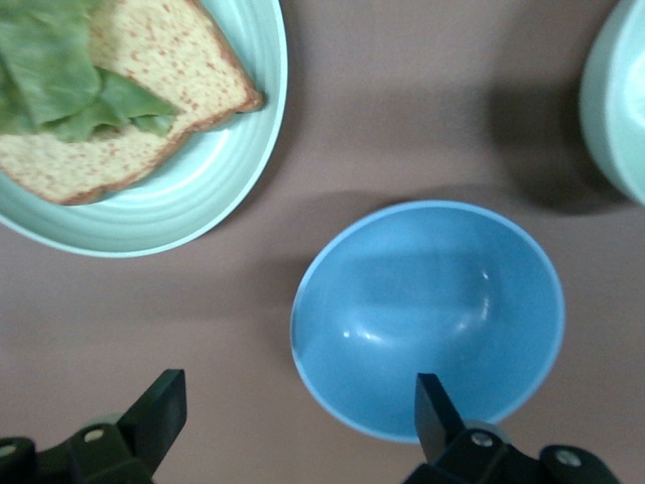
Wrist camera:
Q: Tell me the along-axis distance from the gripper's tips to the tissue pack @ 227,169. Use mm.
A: No tissue pack in this image
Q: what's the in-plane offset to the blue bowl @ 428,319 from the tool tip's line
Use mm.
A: Right by 74 millimeters, up by 11 millimeters
